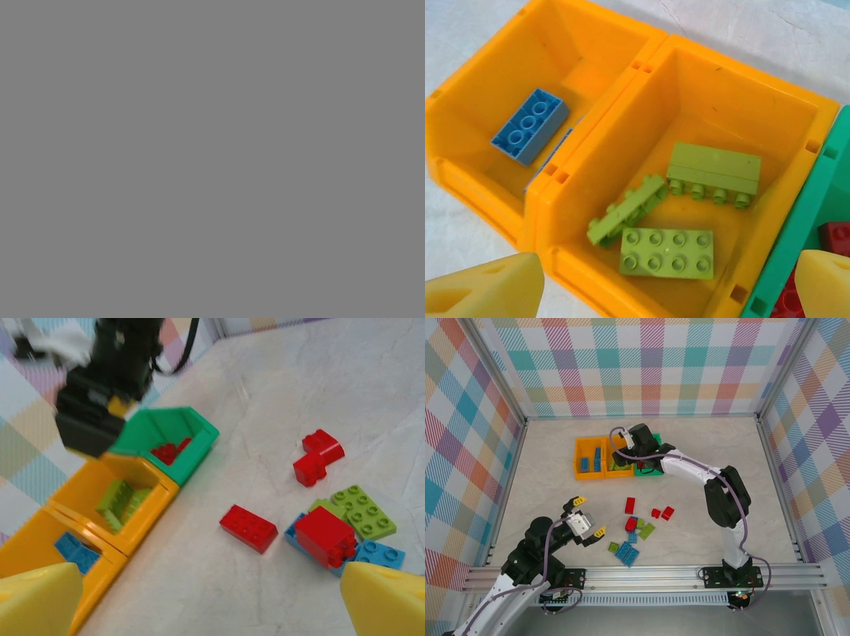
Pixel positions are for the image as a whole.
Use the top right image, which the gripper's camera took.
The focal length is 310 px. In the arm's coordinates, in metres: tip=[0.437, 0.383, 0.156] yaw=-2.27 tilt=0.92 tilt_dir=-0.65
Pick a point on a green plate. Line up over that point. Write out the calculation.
Green plate: pixel (667, 253)
Spot straight below the gripper: (682, 288)
Error right in the picture ~ -0.009 m
Error up in the picture ~ 0.021 m
Picture right, in the arm's axes = (cos(yaw), sin(yaw)) = (cos(-2.27), sin(-2.27)) = (-0.644, -0.765)
Picture up, in the arm's axes = (-sin(yaw), cos(yaw)) = (0.765, -0.644)
Move = error right * picture right + error up * picture up = -0.009 * (-0.644, -0.765) + 0.021 * (0.765, -0.644) = (0.022, -0.007) m
Target = tip + move = (0.437, 0.383) + (0.022, -0.007) = (0.459, 0.376) m
Length of the move = sqrt(0.022**2 + (-0.007)**2) = 0.023 m
Lined up before the move (within 0.02 m)? 0.023 >= 0.02, so no
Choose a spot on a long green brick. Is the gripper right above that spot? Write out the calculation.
Long green brick: pixel (713, 169)
Spot straight below the gripper: (682, 288)
Error right in the picture ~ 0.026 m
Error up in the picture ~ 0.076 m
Picture right, in the arm's axes = (cos(yaw), sin(yaw)) = (cos(-2.27), sin(-2.27)) = (-0.644, -0.765)
Picture up, in the arm's axes = (-sin(yaw), cos(yaw)) = (0.765, -0.644)
Move = error right * picture right + error up * picture up = 0.026 * (-0.644, -0.765) + 0.076 * (0.765, -0.644) = (0.041, -0.069) m
Target = tip + move = (0.437, 0.383) + (0.041, -0.069) = (0.478, 0.314) m
Length of the move = sqrt(0.041**2 + (-0.069)**2) = 0.080 m
Lined up (within 0.02 m)? 0.080 >= 0.02, so no
